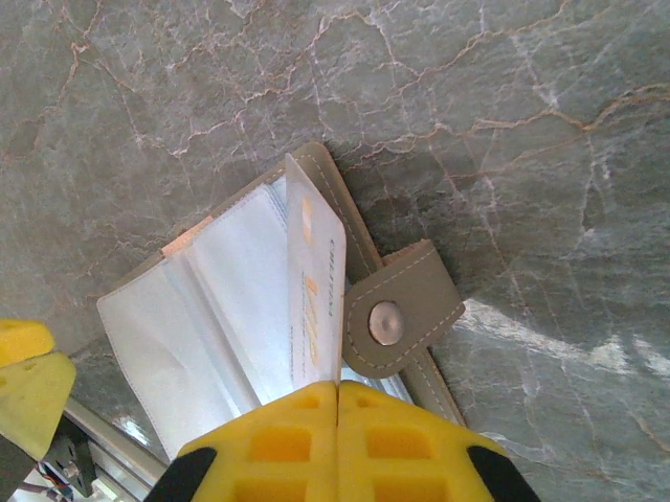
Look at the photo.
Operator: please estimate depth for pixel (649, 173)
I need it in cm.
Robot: About 8.3 centimetres
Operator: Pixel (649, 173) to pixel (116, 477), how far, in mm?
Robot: About 397 millimetres
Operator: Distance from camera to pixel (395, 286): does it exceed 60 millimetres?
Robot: Yes
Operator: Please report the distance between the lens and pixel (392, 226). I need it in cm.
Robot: About 12.0 centimetres
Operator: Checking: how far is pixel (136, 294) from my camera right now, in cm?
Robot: About 20.2 centimetres
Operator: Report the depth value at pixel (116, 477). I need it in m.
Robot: About 0.326 metres
